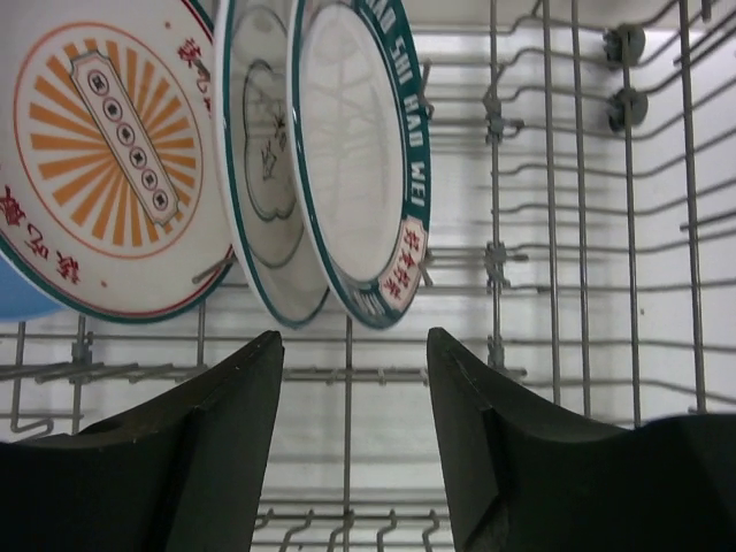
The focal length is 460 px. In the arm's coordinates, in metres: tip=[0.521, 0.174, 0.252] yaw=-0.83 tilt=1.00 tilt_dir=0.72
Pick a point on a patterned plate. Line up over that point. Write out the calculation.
Patterned plate: at (113, 217)
Spot straight below the gripper: (360, 336)
Gap right in the picture ≈ -0.131 m
Gap up in the picture ≈ 0.066 m
Picture right, in the arm's axes = (cos(yaw), sin(yaw)) = (cos(-0.83), sin(-0.83)) = (0.675, -0.738)
Picture up, in the arm's axes = (-sin(yaw), cos(yaw)) = (0.738, 0.675)
Move = gap right × picture right + gap up × picture up = -0.131 × (0.675, -0.738) + 0.066 × (0.738, 0.675) = (-0.040, 0.141) m
New position = tip + move = (0.521, 0.174) + (-0.040, 0.141) = (0.481, 0.315) m
Distance to move = √((-0.040)² + 0.141²) = 0.147 m
Already lined up (within 0.02 m)? 0.147 ≥ 0.02, so no
